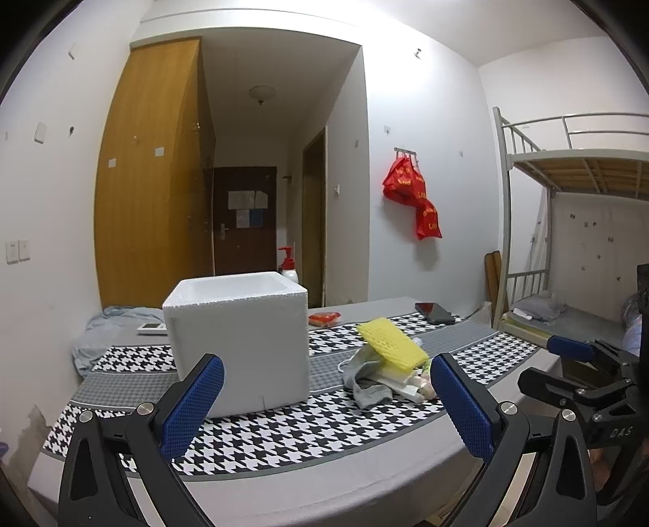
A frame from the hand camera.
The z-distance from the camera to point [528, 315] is 124.1 centimetres.
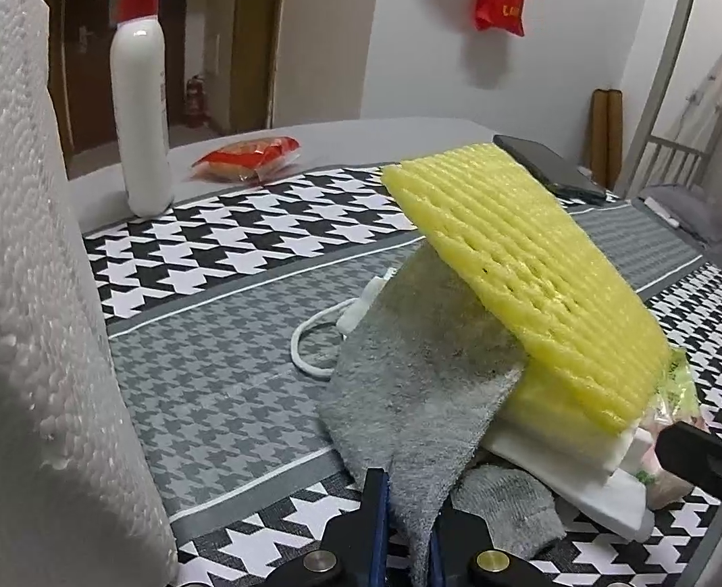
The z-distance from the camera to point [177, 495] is 12.2 centimetres.
